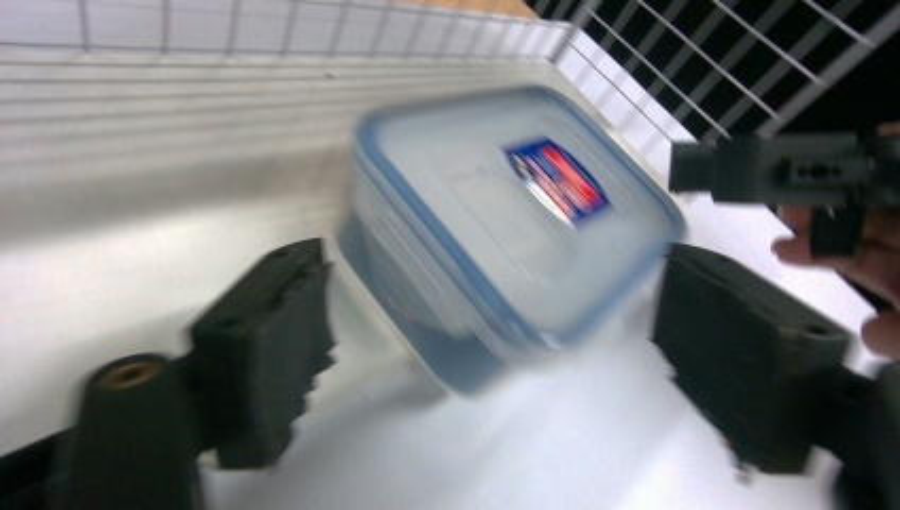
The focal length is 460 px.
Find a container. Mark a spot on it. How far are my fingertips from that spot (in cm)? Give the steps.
Where the fingertips would meet: pixel (489, 285), depth ≈ 11.4 cm
Container: pixel (521, 222), depth ≈ 14.1 cm
Ahead = object depth − fingertip depth = 14.1 − 11.4 = 2.7 cm
Right of the fingertips ≈ 1.2 cm
Down from the fingertips ≈ -1.8 cm
Distance = √(ahead² + right² + down²) = √(2.7² + 1.2² + (-1.8)²) = 3.5 cm
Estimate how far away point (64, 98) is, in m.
0.156
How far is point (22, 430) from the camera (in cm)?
10.2
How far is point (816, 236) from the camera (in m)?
0.211
